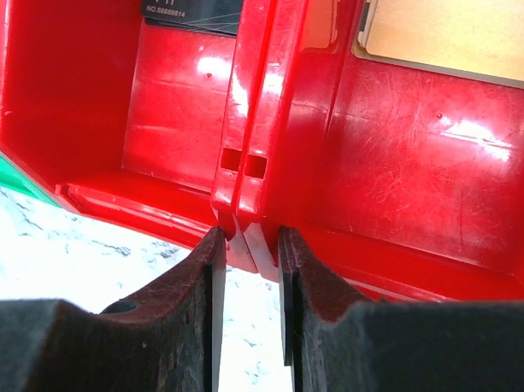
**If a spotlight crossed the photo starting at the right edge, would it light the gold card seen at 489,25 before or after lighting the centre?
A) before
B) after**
A

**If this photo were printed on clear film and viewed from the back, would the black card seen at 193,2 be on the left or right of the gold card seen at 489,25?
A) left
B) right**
B

